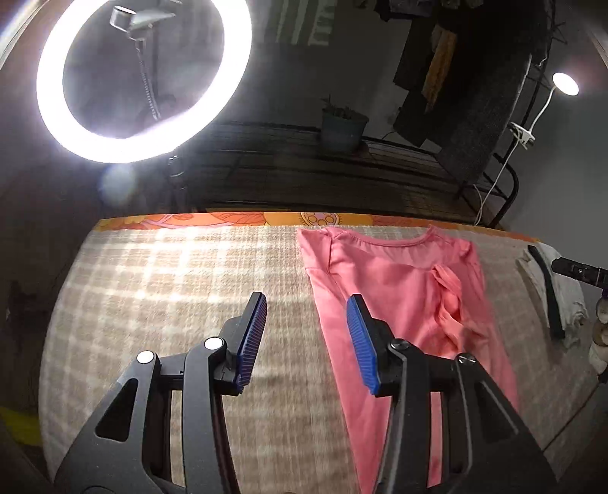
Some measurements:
- What is the distance between the camera and pixel (211, 296)?
- roughly 222 mm
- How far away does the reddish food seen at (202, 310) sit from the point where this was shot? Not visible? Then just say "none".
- none
- How distant is pixel (476, 113) from pixel (124, 326)?
- roughly 794 mm
- Give a pixel on the beige checked woven cloth, and its distance along the optical axis in millimetres. Not visible? Then just say "none".
- (171, 274), 224 mm
